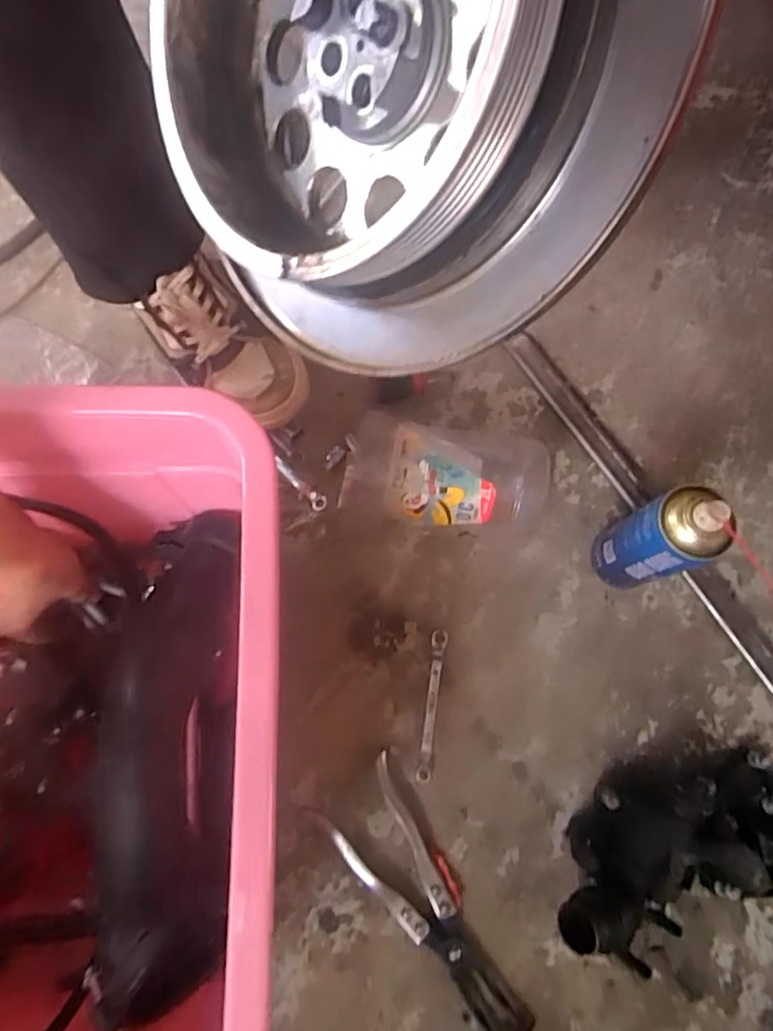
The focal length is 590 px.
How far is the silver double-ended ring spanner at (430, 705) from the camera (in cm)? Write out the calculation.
Endpoints: (440, 629), (423, 783)
Physical span ≈ 15.0 cm
Apparent span = √((440 − 423)² + (783 − 629)²) = 155 px
Depth = focal length × physical span ÷ apparent span = 590 × 15.0 ÷ 155 = 57.1 cm
